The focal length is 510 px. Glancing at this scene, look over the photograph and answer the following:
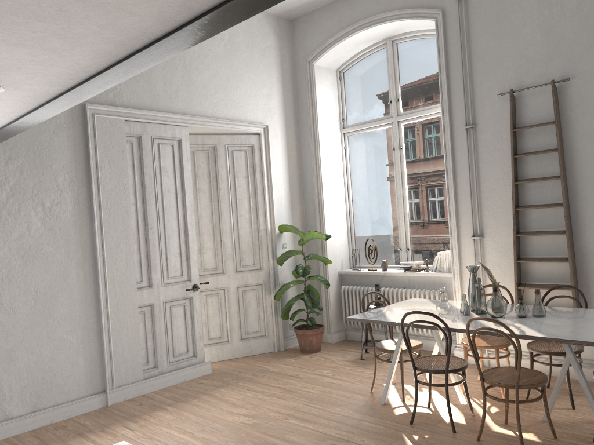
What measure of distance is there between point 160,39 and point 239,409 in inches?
136

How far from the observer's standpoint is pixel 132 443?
404 centimetres

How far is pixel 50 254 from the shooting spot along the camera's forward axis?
4680 mm

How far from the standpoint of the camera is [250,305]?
6.53 metres

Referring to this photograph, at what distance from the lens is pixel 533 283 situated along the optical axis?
5030 millimetres

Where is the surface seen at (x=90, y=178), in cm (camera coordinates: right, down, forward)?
(-198, -46, 495)

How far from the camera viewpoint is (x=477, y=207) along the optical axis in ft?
17.5

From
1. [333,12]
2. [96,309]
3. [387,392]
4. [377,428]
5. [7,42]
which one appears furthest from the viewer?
[333,12]

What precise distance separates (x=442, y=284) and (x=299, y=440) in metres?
2.88

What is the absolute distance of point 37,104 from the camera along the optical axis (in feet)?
10.1

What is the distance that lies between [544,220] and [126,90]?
4356 mm

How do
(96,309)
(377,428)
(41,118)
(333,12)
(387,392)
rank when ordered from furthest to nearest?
(333,12) > (96,309) > (387,392) > (377,428) > (41,118)

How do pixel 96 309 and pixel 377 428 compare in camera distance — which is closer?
pixel 377 428

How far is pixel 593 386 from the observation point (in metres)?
4.58

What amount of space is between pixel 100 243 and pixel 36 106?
2.09 metres

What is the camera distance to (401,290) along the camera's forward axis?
624cm

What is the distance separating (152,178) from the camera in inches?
216

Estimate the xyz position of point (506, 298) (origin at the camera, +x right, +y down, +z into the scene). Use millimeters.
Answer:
(2130, 724, 5224)

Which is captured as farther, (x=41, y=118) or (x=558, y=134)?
(x=558, y=134)

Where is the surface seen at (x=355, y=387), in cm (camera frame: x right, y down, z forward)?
(57, 157, 500)

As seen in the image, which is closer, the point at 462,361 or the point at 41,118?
the point at 41,118

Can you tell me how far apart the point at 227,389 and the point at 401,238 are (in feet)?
9.47

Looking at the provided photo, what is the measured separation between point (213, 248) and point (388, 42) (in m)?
3.44
